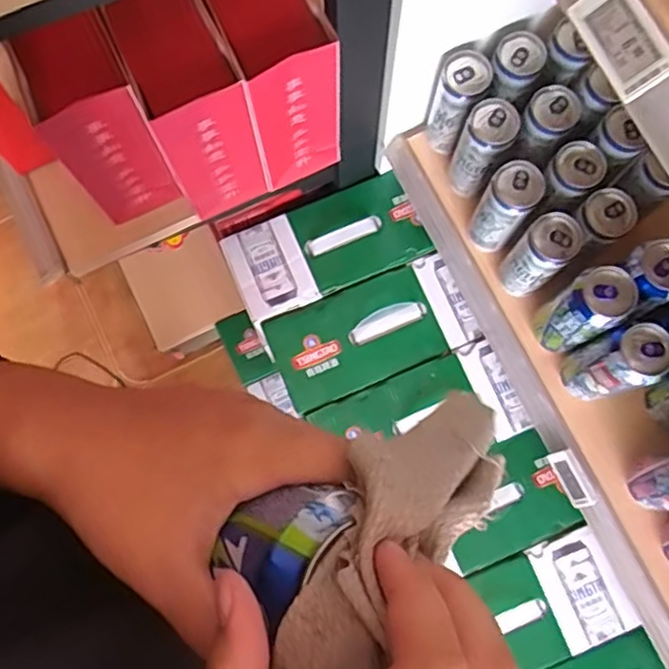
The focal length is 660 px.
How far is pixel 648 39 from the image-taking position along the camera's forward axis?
1.271ft

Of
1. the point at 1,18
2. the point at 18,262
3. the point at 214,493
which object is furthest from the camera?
the point at 18,262

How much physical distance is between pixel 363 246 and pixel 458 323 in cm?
17.7

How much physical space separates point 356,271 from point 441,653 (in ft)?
2.613

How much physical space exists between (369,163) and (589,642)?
712 millimetres

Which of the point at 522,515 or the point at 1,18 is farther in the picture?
the point at 522,515

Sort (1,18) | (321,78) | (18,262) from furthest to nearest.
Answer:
(18,262) → (321,78) → (1,18)

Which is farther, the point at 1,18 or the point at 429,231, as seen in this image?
the point at 429,231

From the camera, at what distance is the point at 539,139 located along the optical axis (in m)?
0.743

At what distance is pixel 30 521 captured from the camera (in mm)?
271

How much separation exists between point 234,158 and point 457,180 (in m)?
0.286

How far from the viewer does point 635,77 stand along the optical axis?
0.392m

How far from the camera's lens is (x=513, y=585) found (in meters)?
0.869

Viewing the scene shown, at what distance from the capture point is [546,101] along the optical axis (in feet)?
2.413

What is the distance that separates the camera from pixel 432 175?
872 millimetres

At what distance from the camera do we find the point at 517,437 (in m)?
0.915

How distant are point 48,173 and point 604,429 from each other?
31.25 inches

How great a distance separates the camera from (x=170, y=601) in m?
0.246

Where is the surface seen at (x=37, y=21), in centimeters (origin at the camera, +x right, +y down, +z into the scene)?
(-20.9, -22.0, 46.4)

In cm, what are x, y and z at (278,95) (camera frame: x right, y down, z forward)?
(-5.8, -24.9, 68.8)

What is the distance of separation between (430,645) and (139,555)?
0.119 meters

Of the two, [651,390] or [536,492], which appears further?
[536,492]

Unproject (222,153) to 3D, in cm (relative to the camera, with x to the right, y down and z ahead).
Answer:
(-12.5, -20.2, 73.8)
